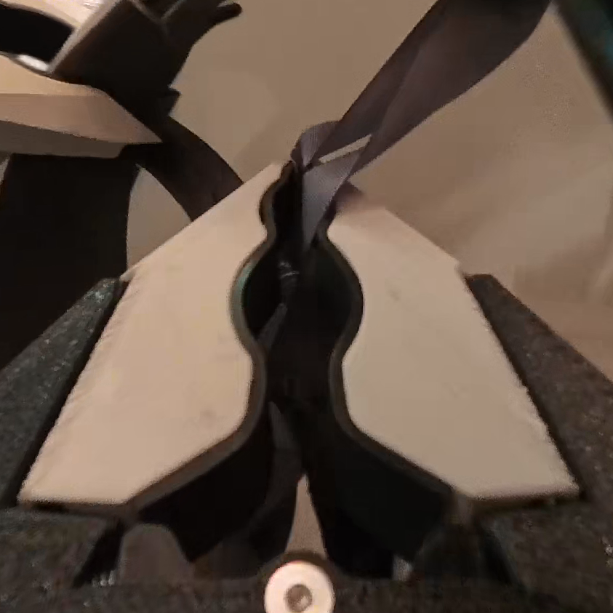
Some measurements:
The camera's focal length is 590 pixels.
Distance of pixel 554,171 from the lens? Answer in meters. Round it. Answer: Roughly 0.18 meters from the viewpoint.
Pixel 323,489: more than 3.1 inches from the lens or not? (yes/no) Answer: Yes
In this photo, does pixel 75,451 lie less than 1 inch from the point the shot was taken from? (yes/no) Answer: No
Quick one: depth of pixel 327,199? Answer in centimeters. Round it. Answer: About 11 centimeters.
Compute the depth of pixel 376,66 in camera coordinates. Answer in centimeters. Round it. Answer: It's 17 centimeters away.
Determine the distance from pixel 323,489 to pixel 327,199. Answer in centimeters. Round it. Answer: It's about 9 centimeters.
